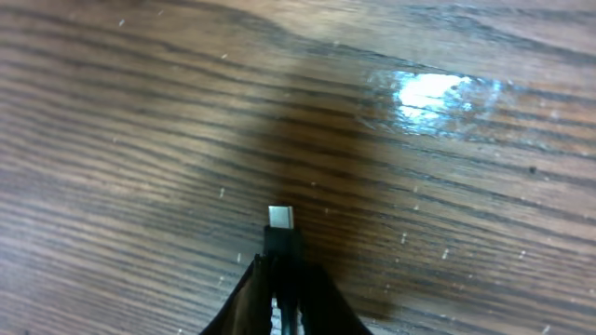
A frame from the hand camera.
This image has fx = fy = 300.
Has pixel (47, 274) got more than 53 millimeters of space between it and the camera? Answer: Yes
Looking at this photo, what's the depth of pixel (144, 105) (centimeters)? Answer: It's about 10.0 centimeters away.
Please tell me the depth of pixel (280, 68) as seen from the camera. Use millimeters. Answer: About 92 millimeters.
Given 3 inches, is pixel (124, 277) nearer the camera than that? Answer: No
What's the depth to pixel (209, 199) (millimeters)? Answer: It's about 100 millimeters away.
